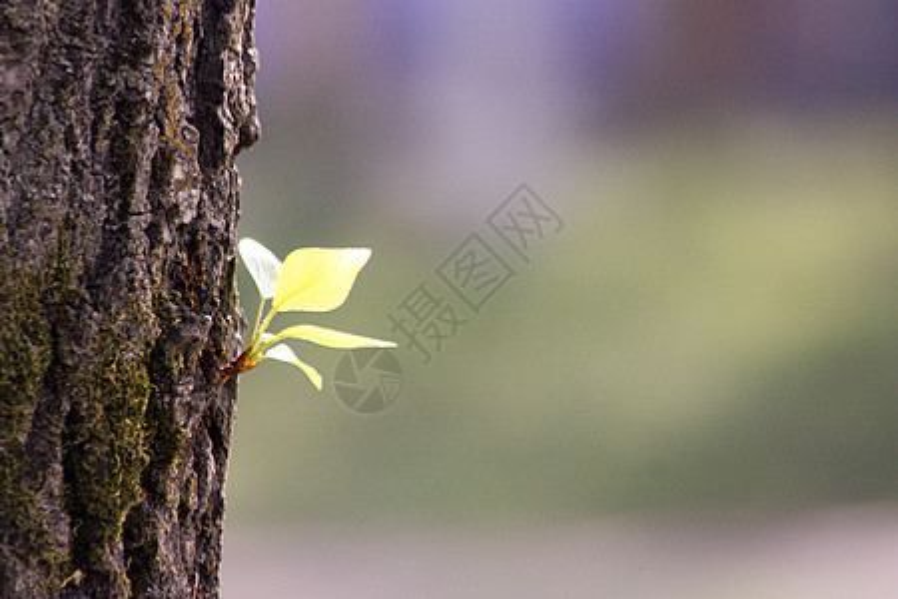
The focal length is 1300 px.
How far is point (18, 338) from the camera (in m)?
0.416
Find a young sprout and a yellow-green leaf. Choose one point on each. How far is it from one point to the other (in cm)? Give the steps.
Young sprout: pixel (300, 296), depth ≈ 47.7 cm
Yellow-green leaf: pixel (332, 338), depth ≈ 47.6 cm
Gap in the image plane ≈ 1.9 cm
Depth gap = 47.7 - 47.6 = 0.1 cm
Total distance = √(gap in the image plane² + depth gap²) = √(1.9² + 0.1²) = 1.9 cm
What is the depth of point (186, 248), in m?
0.459
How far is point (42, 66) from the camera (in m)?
0.417
